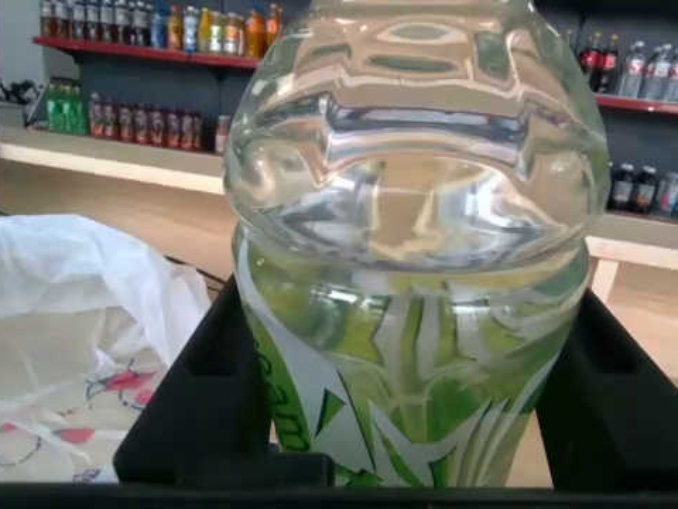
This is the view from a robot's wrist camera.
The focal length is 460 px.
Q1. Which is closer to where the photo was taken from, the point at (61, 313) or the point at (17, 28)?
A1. the point at (61, 313)

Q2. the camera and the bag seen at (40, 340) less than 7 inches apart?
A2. no

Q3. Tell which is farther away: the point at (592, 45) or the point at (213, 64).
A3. the point at (213, 64)

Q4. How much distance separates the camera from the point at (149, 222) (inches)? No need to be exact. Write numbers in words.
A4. twenty-seven inches

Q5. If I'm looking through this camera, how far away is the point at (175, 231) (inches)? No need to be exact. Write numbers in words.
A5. twenty-seven inches

